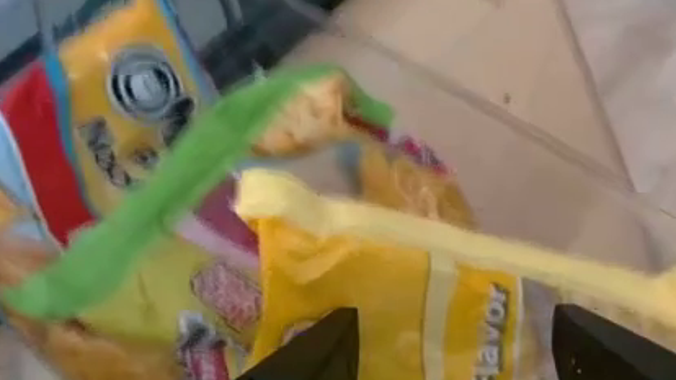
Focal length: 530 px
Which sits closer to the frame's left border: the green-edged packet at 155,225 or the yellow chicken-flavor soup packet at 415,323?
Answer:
the green-edged packet
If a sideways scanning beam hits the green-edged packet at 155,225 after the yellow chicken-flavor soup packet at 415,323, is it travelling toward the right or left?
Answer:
left
